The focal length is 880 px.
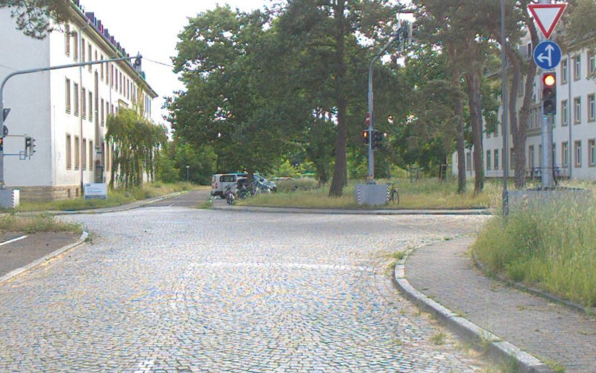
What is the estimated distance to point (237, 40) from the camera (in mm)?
61620

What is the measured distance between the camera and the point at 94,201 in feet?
160

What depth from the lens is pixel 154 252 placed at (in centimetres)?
1835

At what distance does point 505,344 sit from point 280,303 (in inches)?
148

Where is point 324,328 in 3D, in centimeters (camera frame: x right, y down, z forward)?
(27, 142, 930)

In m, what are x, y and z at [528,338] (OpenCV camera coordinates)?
(2.08, 1.31, 8.12)

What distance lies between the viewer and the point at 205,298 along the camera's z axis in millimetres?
11363

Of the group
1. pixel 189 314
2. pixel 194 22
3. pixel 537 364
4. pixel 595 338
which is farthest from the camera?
pixel 194 22

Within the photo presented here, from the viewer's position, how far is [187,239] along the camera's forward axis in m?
22.0

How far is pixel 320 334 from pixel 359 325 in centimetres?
71

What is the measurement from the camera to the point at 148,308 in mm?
10410

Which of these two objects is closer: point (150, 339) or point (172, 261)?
point (150, 339)

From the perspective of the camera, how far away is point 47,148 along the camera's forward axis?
51.2 metres

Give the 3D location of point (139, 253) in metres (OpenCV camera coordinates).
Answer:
(-3.32, 1.33, 18.35)

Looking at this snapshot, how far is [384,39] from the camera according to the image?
4127 centimetres

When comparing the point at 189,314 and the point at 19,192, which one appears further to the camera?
the point at 19,192

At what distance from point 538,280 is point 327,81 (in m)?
34.8

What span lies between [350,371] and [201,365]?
124cm

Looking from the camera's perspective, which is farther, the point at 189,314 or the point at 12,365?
the point at 189,314

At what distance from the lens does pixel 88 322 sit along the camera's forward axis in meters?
9.49

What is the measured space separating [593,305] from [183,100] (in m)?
52.6

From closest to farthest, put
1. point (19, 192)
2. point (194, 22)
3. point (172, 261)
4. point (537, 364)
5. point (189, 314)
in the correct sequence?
point (537, 364) → point (189, 314) → point (172, 261) → point (19, 192) → point (194, 22)

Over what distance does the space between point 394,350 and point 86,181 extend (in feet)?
188
